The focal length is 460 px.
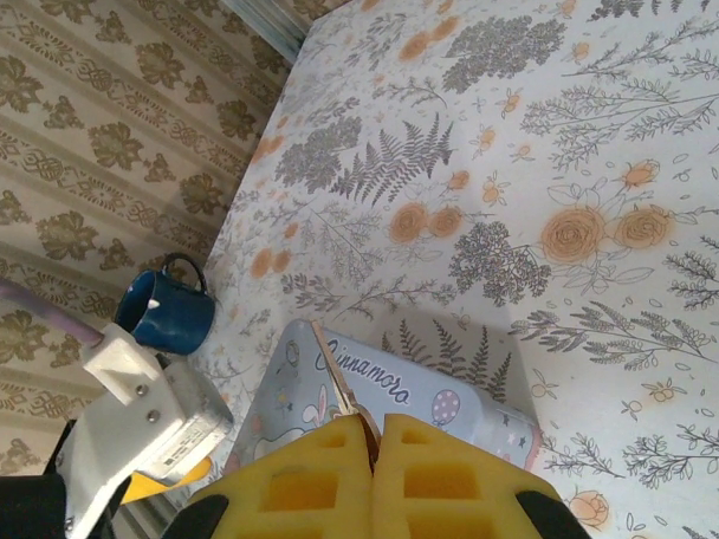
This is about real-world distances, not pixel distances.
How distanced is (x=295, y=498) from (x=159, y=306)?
499mm

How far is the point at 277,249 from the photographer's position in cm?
54.2

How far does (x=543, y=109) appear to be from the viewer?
360 mm

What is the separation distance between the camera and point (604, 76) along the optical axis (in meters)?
0.33

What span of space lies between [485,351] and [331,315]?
0.16 m

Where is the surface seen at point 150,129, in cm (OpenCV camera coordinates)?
(-30.7, -20.6, 67.6)

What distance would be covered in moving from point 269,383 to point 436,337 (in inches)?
4.95

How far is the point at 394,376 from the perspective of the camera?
0.26m

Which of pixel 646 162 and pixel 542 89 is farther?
pixel 542 89

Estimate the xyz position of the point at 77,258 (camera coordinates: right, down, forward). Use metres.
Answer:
(-0.380, -0.015, 0.621)

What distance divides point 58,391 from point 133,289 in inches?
7.46

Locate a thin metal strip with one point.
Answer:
(344, 393)

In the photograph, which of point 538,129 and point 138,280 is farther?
point 138,280

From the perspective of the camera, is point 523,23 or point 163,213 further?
point 163,213

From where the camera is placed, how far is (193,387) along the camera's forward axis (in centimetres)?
20.8

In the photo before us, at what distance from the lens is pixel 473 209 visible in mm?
367

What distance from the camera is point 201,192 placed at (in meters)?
0.73

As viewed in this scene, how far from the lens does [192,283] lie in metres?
0.73
